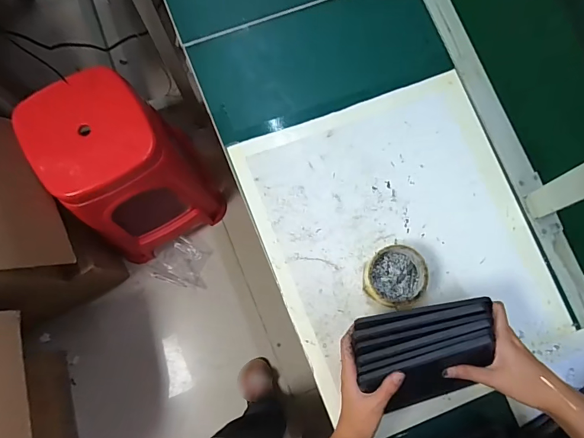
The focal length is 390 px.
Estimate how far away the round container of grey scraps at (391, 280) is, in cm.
55.9
